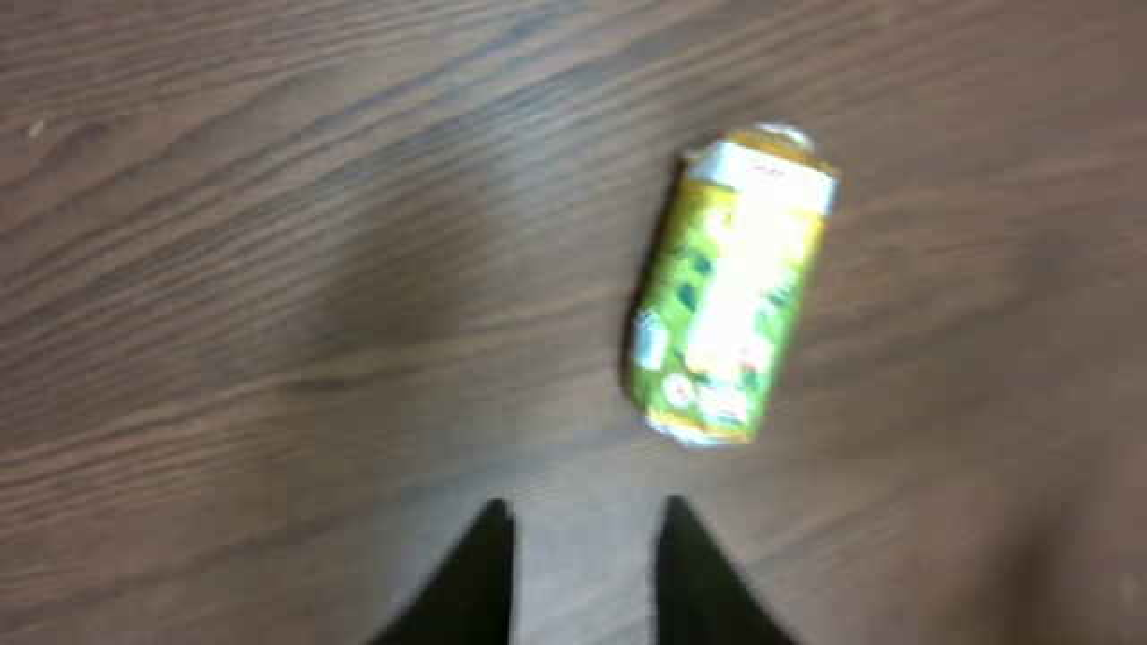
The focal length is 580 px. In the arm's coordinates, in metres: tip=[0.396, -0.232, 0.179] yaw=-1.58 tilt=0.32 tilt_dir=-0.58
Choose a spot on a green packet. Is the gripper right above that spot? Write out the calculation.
Green packet: pixel (719, 303)
Spot straight below the gripper: (503, 323)
Error right in the picture ≈ 0.093 m
Error up in the picture ≈ 0.013 m
Picture right, in the arm's axes = (cos(yaw), sin(yaw)) = (cos(-1.58), sin(-1.58)) = (-0.009, -1.000)
Picture up, in the arm's axes = (-sin(yaw), cos(yaw)) = (1.000, -0.009)
Move = error right · picture right + error up · picture up = 0.093 · (-0.009, -1.000) + 0.013 · (1.000, -0.009) = (0.012, -0.093) m
Target = tip + move = (0.396, -0.232) + (0.012, -0.093) = (0.408, -0.325) m
Distance to move = √(0.012² + (-0.093)²) = 0.094 m
Lined up (within 0.02 m)? 0.094 ≥ 0.02, so no
